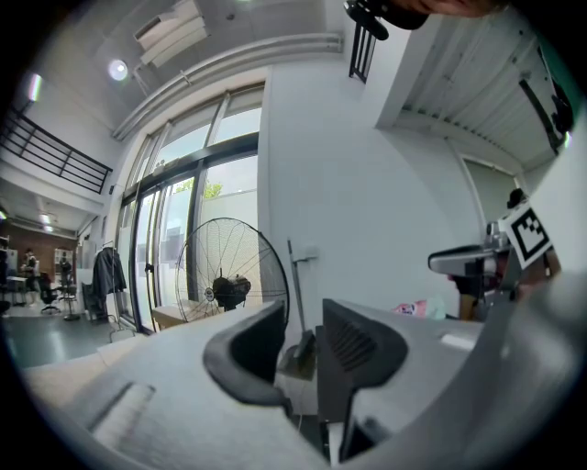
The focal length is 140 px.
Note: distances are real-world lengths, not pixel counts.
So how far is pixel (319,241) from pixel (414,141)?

Around 1.437 meters, point to point.

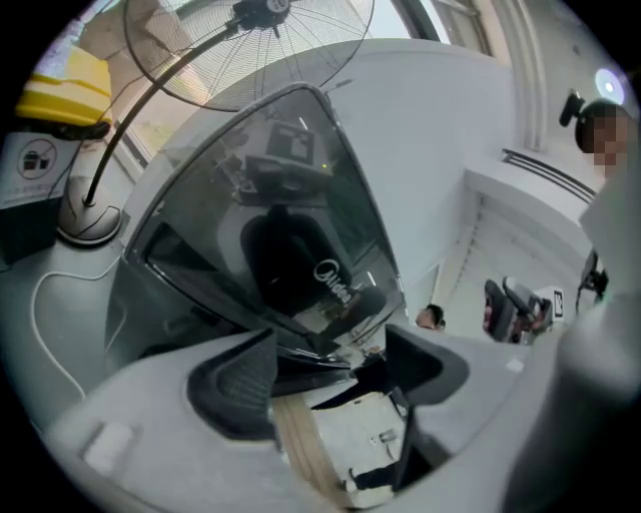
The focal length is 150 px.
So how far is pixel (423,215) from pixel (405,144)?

Around 0.667 meters, point to point.

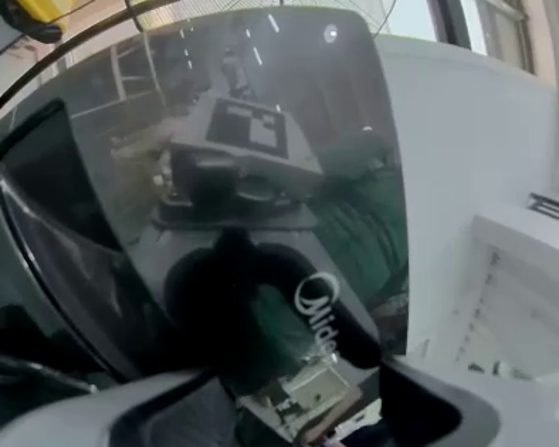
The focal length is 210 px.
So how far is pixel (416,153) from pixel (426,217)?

Around 0.402 meters, point to point.

